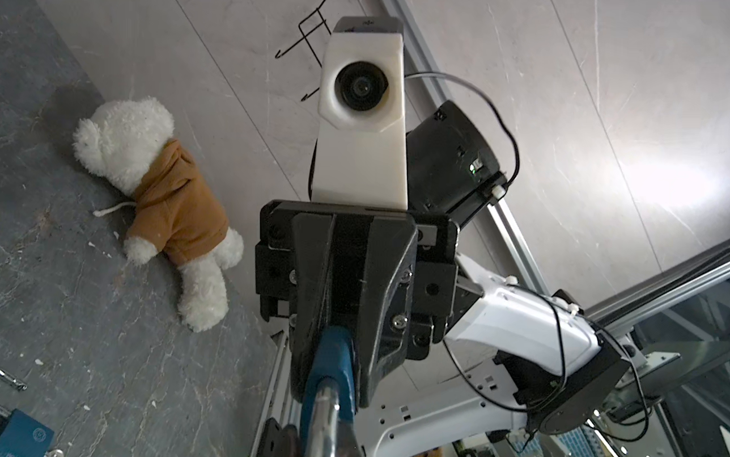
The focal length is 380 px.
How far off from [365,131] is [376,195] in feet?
0.088

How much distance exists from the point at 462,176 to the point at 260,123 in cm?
50.6

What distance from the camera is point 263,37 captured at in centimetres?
63.1

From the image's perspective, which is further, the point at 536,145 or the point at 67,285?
the point at 536,145

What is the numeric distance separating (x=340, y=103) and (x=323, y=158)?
25mm

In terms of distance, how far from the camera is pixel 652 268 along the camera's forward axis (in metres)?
0.778

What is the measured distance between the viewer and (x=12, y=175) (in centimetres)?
35.6

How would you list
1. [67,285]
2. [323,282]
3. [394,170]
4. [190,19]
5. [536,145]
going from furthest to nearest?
[536,145], [190,19], [67,285], [394,170], [323,282]

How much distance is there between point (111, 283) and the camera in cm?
41.3

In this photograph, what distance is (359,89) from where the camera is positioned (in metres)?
0.158

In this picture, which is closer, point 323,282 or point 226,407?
point 323,282

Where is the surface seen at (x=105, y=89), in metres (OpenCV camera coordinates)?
(-0.464, -0.232, 0.630)

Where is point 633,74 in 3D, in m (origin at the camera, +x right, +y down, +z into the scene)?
(0.432, -0.234, 0.683)

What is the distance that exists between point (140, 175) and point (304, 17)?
0.360 meters

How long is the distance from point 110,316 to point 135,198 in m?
0.171

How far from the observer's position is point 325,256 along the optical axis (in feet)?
0.498

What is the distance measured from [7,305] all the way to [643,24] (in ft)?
2.971

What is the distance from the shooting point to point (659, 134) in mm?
711

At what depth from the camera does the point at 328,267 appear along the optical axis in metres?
0.149

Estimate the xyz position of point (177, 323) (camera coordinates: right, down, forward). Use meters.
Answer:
(-0.254, 0.119, 0.485)

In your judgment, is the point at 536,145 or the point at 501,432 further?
the point at 536,145

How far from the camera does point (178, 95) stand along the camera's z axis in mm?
646

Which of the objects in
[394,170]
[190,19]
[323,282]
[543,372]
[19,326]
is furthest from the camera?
[190,19]
